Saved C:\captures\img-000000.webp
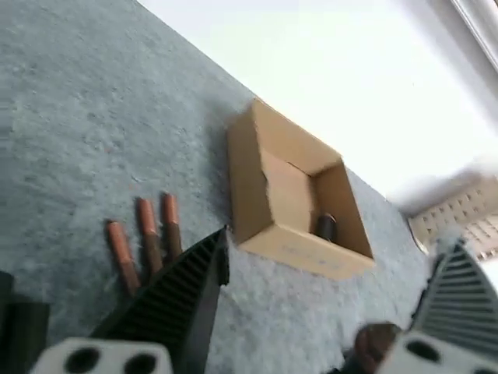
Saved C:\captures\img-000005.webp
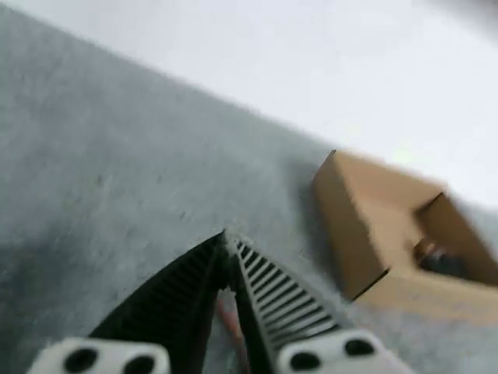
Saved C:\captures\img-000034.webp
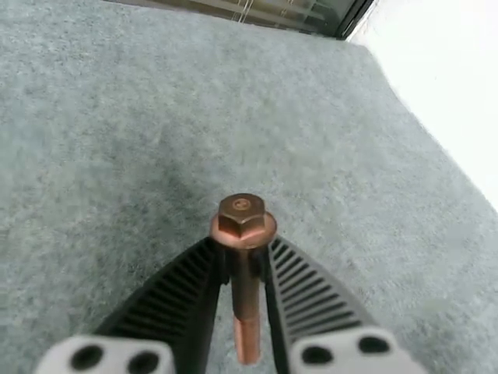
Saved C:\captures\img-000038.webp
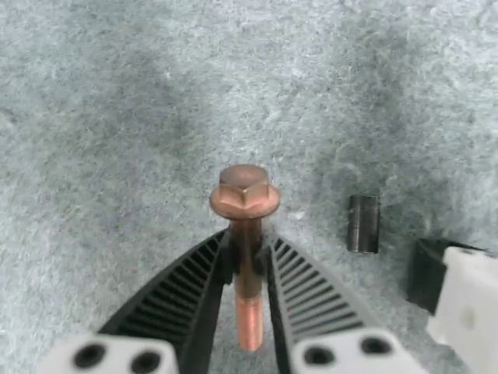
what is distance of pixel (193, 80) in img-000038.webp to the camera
238 mm
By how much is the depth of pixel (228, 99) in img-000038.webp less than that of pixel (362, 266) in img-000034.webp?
43 mm
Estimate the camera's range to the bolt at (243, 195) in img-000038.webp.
109 mm
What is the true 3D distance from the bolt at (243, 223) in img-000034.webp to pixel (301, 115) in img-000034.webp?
279 mm
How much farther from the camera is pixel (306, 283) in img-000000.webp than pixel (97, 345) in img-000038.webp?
268 mm
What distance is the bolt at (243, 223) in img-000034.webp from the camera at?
108 mm
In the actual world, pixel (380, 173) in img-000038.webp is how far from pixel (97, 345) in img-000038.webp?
183 mm
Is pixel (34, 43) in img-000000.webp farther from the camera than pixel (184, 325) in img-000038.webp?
yep
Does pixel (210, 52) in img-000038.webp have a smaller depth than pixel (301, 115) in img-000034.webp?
yep
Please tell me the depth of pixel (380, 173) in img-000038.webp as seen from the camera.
214 mm
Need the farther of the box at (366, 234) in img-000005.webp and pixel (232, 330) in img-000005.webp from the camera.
the box at (366, 234) in img-000005.webp
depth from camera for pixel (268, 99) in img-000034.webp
359 mm
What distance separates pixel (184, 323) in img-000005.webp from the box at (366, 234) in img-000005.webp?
209 mm
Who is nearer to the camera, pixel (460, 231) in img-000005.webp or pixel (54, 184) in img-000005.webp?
pixel (54, 184) in img-000005.webp
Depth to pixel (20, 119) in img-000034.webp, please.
229 mm
